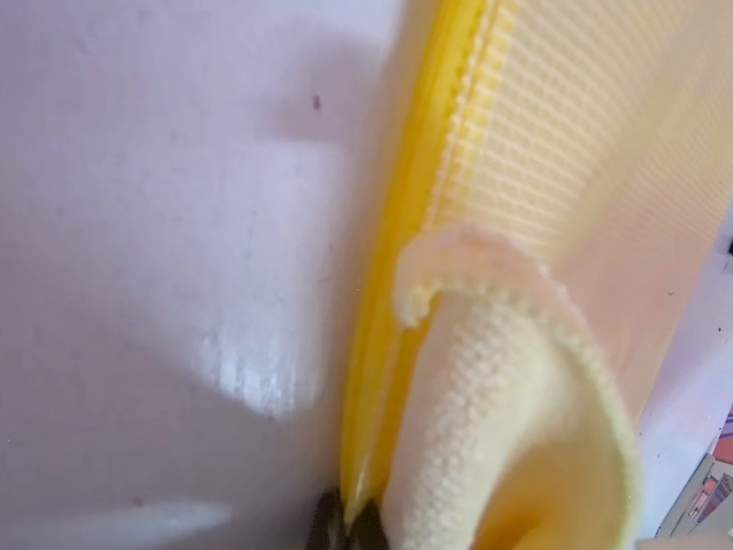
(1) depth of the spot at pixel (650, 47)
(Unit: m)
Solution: 0.110 metres.
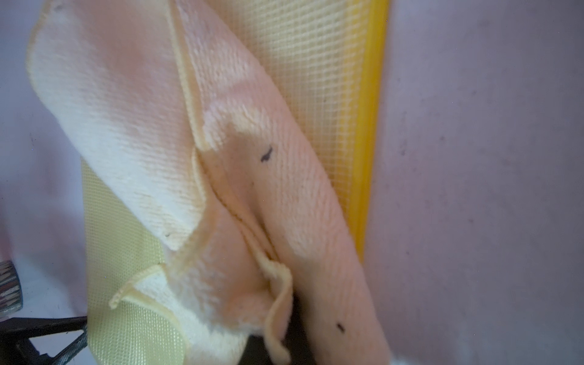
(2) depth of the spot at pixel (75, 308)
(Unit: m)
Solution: 0.225 metres.
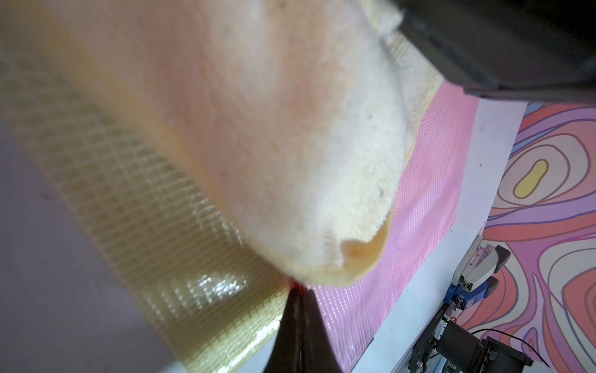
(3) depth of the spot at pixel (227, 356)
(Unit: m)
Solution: 0.091 metres.
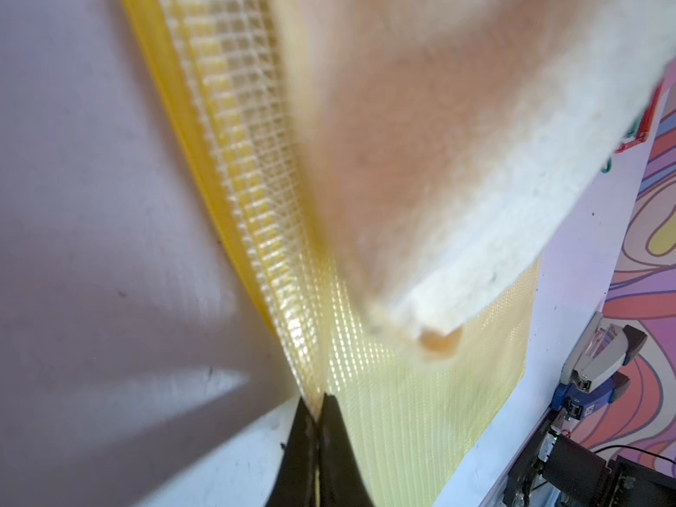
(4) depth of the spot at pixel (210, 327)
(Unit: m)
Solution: 0.076 metres.
